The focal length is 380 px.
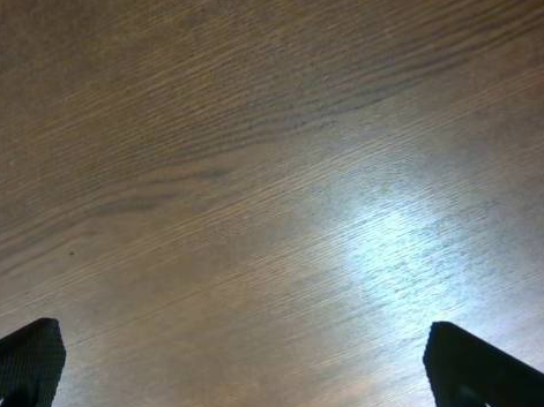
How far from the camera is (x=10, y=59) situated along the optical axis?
19.8cm

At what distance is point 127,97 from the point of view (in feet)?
0.708

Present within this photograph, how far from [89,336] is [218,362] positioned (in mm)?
101

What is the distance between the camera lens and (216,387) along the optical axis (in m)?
0.306

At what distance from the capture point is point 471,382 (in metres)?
0.080

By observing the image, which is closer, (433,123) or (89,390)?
(433,123)

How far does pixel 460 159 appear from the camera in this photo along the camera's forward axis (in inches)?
10.54

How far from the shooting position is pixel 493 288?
0.315 metres

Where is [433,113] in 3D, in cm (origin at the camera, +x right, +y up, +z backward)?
(10.5, 5.9, -25.2)

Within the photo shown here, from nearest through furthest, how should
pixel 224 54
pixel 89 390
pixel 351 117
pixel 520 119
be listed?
1. pixel 224 54
2. pixel 351 117
3. pixel 520 119
4. pixel 89 390

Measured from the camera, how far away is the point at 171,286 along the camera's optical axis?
10.44 inches

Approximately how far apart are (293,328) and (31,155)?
222 millimetres

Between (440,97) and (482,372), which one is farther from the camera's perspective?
(440,97)

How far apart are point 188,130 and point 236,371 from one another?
0.649 feet

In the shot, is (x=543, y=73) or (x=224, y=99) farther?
(x=543, y=73)

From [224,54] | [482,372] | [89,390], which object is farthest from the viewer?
[89,390]

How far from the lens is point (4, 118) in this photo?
20.8 cm

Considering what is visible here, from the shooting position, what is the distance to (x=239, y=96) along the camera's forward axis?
22.7cm

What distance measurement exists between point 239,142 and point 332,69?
7.2 centimetres

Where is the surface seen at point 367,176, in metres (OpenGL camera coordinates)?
(0.065, 0.018, -0.260)

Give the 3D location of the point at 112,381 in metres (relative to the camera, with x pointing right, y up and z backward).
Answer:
(-0.126, -0.141, -0.286)

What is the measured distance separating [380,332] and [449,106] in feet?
0.595

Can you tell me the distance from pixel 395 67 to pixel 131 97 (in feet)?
0.533
